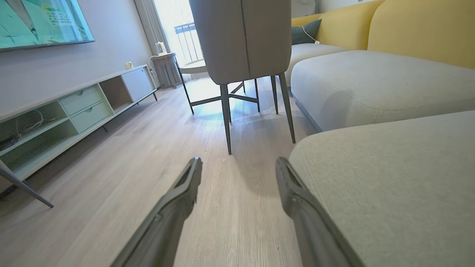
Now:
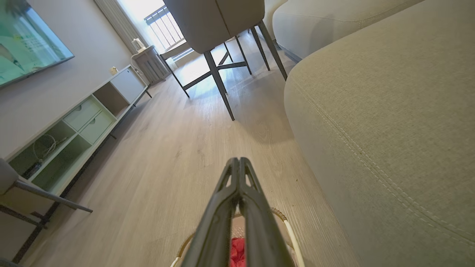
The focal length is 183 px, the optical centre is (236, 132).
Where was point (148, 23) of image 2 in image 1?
[177, 32]
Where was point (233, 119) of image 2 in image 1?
[229, 153]
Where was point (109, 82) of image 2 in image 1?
[119, 76]
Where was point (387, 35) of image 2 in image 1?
[408, 149]
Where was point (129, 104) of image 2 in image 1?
[132, 101]
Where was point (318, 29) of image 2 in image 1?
[335, 99]
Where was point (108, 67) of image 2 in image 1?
[124, 60]
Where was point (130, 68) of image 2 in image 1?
[145, 68]
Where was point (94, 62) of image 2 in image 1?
[112, 52]
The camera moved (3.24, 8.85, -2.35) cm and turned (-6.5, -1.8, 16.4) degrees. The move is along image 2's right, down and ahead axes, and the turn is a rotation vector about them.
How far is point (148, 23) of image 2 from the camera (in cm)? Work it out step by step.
Same point in image 1: (177, 32)
Lens distortion: small
With the camera's turn undone = (177, 32) rotated by (6.5, 1.8, -16.4) degrees = (149, 27)
Shift in y = 27 - 23 = 4 px, too small to triangulate
Estimated depth ≈ 323.7 cm
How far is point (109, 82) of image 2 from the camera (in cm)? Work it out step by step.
Same point in image 1: (119, 76)
Lens distortion: small
With the camera's turn undone = (119, 76) rotated by (6.5, 1.8, -16.4) degrees = (109, 90)
Shift in y = 90 - 82 = 8 px, too small to triangulate
Estimated depth ≈ 194.1 cm
